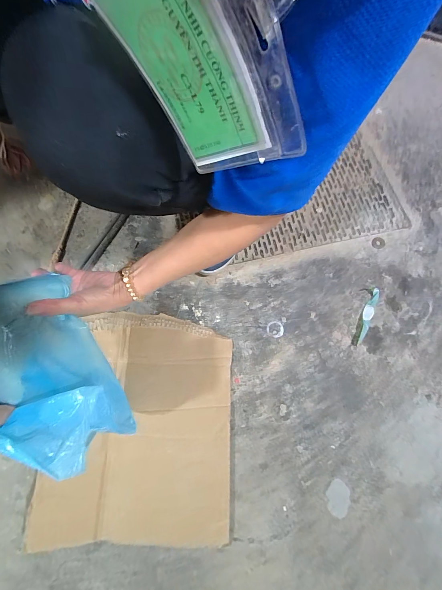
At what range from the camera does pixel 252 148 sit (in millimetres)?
135

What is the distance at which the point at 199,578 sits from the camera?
384 mm

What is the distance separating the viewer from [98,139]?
0.146m

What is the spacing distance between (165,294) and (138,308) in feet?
0.178

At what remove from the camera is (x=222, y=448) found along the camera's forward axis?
0.419m

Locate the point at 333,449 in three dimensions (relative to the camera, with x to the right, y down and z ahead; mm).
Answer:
(176, 245, 435)

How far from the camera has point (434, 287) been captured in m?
0.508

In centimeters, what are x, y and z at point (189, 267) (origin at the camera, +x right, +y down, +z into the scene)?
(-4.3, -3.6, 33.3)

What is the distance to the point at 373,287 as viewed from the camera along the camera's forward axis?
496 mm

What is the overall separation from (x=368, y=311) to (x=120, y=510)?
0.520 m

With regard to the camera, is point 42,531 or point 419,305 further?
point 419,305

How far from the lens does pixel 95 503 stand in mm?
393

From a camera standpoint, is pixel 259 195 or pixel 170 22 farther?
pixel 259 195

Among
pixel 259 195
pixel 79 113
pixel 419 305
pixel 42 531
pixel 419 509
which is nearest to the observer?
pixel 79 113

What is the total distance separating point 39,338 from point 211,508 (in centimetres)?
34.6

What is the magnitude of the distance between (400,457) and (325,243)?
14.63 inches

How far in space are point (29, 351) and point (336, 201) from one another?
567 mm

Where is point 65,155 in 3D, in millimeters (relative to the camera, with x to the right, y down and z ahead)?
(-95, -84, 148)

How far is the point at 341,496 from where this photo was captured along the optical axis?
0.421 metres

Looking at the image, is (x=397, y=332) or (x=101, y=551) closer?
(x=101, y=551)

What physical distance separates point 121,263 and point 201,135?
0.393 m

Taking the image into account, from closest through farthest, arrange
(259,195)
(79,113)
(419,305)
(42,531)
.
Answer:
(79,113) → (259,195) → (42,531) → (419,305)

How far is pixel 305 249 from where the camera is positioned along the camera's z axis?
1.680 feet
